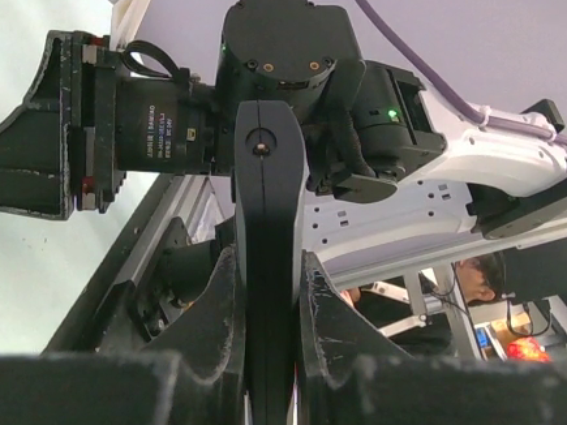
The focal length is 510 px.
> The spot at x=559, y=261 is less than 40cm from camera, true? (Y/N)
N
> dist the spot at x=310, y=329 to the spot at x=329, y=247? Use centimeters. Number only.
42.8
> Check: the spot at x=449, y=127 nearer than 56cm to camera? (Y/N)
Y
